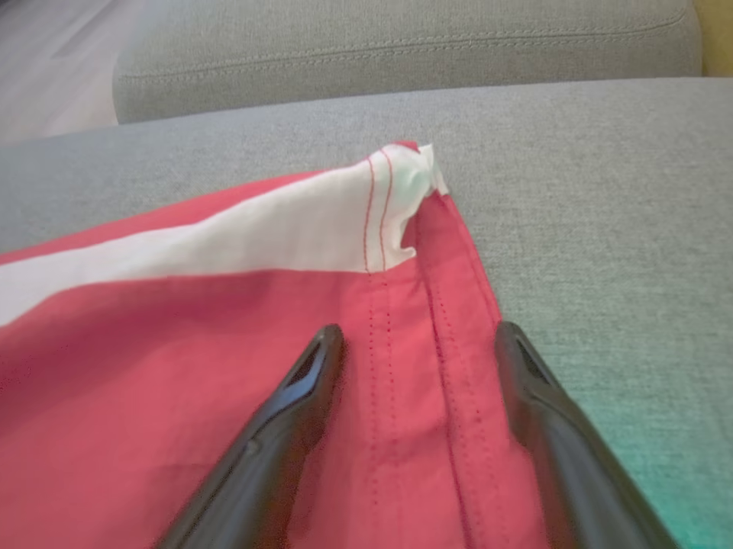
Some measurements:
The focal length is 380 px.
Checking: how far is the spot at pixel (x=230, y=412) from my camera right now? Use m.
0.095

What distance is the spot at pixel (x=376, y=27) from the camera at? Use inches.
12.2

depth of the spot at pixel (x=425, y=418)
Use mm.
87

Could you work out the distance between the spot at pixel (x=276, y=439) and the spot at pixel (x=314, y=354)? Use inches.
1.1

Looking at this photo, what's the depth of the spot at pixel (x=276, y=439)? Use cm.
7.2

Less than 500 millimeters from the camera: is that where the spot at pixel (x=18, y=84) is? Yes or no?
No

